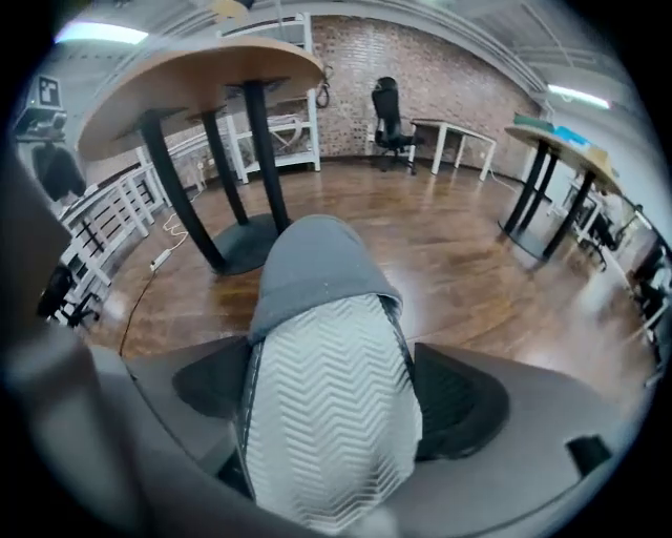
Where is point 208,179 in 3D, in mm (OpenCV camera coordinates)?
(-2347, -1564, 2284)

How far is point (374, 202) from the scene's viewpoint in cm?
119.6

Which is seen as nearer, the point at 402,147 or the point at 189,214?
the point at 189,214

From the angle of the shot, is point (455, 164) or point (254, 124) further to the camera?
point (455, 164)

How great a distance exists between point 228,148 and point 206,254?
2540mm

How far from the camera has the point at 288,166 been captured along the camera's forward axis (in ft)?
7.060

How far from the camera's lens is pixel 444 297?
1.860 ft

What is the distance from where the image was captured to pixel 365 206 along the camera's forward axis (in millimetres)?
1139

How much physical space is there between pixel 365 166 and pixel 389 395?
2545 mm

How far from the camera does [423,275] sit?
0.653 m

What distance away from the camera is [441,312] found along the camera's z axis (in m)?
0.523

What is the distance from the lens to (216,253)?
2.387 feet

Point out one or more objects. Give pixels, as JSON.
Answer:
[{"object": "slipper", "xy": [327, 316]}]

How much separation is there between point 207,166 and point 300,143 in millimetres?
1760

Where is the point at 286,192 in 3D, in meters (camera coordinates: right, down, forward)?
(-0.473, -0.686, 1.438)

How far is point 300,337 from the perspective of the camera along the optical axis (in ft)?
0.241

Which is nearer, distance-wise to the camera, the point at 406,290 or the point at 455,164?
the point at 406,290

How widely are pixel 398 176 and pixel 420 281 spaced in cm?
168.2
